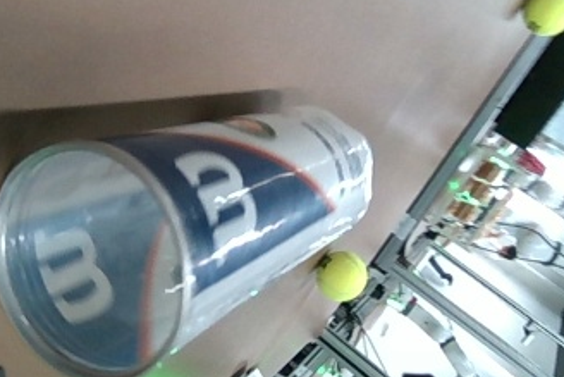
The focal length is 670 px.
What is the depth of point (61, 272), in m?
0.23
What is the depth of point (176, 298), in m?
0.21
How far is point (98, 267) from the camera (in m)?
0.22
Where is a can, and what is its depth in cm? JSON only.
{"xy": [128, 240], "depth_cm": 22.2}
